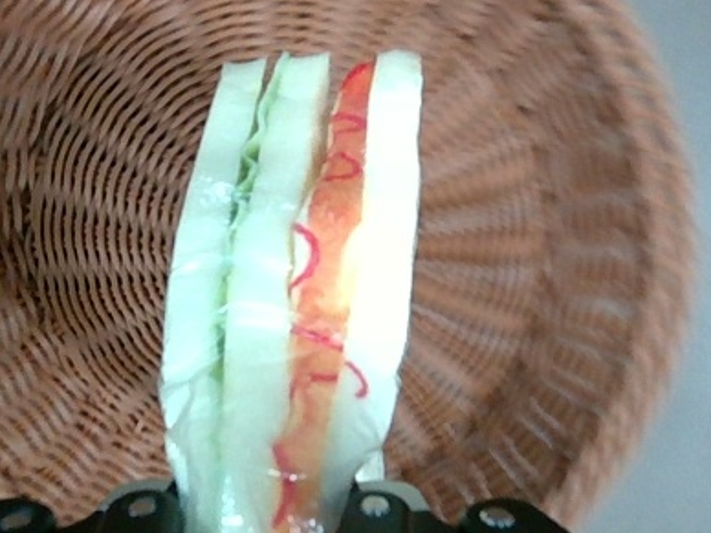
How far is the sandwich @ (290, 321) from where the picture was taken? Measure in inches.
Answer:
5.3 inches from the camera.
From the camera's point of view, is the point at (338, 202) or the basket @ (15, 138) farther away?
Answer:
The basket @ (15, 138), by depth.
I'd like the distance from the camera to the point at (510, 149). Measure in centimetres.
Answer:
27.7 centimetres from the camera.
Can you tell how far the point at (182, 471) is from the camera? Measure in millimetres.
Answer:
126 millimetres or so.
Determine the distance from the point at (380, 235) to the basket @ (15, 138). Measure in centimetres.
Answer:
approx 19.8 centimetres
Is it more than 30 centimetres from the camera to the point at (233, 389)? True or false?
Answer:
false
